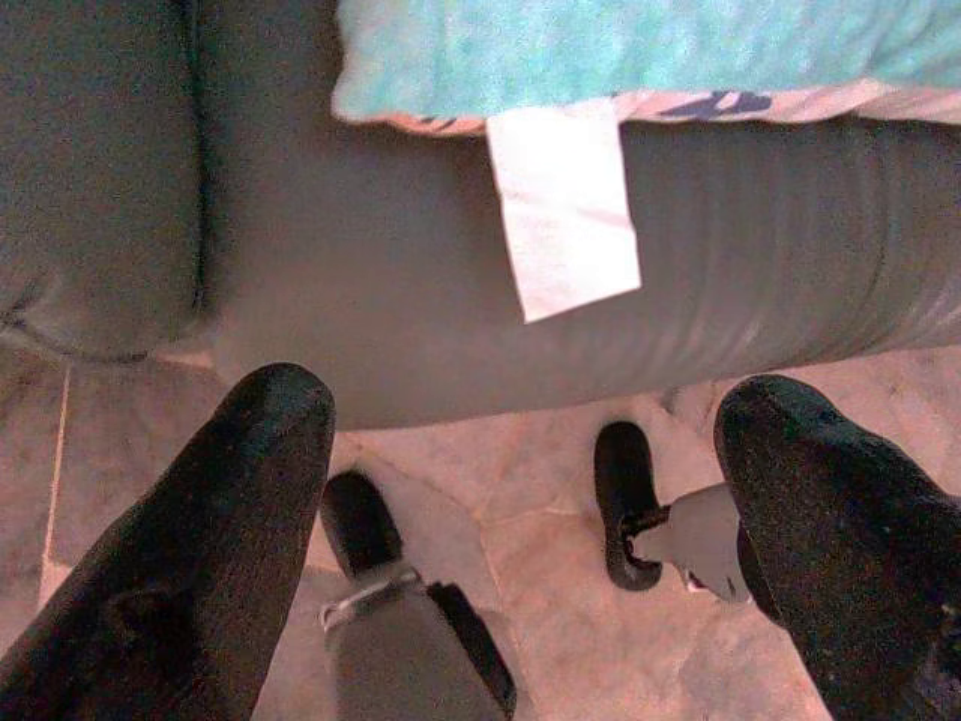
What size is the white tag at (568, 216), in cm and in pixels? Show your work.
Actual size ≈ 6.7 cm
Opposite edges: (548, 109), (585, 304)
Apparent size = √((585 − 548)² + (304 − 109)²) = 198 px
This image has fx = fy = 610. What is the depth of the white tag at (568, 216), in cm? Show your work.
Depth = focal length × actual size ÷ apparent size = 610 × 6.7 ÷ 198 = 20.6 cm
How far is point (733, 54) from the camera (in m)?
0.19
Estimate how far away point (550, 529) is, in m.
0.69
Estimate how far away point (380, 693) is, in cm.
25.4
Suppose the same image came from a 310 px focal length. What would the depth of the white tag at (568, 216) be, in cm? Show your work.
Depth = focal length × actual size ÷ apparent size = 310 × 6.7 ÷ 198 = 10.5 cm
